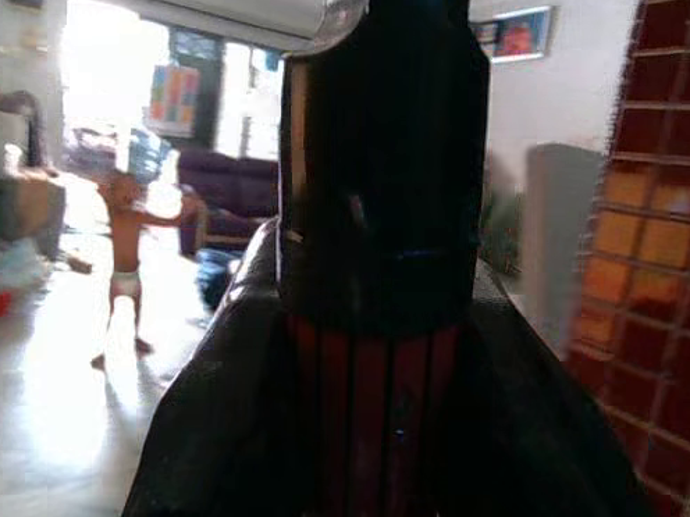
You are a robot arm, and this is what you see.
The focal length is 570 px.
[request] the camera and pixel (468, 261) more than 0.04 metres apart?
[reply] yep
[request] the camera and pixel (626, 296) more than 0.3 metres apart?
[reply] yep
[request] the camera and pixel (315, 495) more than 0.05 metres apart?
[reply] yep
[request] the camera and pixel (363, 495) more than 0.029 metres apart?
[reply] yep
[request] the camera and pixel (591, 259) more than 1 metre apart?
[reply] nope
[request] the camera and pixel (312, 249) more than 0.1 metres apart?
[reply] nope
